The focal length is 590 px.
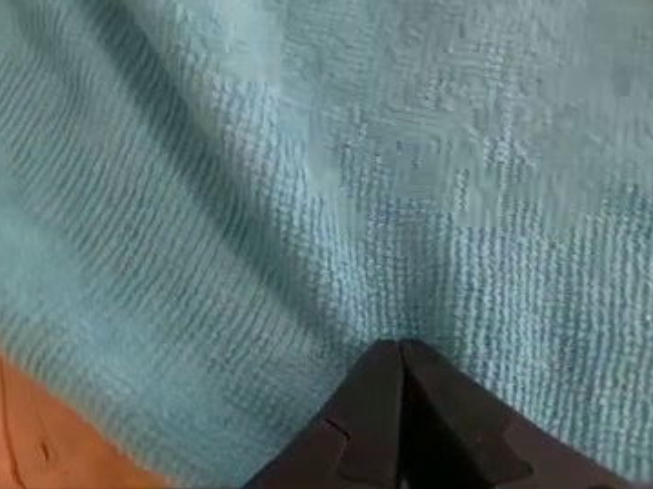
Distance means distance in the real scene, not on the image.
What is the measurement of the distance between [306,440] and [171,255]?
0.177ft

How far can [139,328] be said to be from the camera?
107 mm

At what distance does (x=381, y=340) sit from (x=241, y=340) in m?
0.025

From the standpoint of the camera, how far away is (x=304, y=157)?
0.367 feet

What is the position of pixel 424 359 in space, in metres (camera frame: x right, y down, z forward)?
(0.016, 0.019, 0.095)

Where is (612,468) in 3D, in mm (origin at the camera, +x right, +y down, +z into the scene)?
(49, 38, 97)

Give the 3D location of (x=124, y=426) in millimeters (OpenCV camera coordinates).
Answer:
(-34, 31, 100)

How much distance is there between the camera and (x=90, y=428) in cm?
10.3

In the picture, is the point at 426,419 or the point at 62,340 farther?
the point at 62,340

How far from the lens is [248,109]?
0.111 metres

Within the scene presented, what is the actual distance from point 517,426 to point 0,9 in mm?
126

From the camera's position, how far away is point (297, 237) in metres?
0.106

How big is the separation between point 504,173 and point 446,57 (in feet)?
0.086

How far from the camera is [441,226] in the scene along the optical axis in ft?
0.353

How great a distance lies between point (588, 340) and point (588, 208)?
2.4cm

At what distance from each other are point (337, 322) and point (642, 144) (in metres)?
0.067

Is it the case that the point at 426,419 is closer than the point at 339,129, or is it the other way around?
the point at 426,419

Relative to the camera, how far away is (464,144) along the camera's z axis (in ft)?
0.367

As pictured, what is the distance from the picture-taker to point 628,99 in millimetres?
113

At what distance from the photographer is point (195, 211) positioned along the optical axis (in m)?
0.111
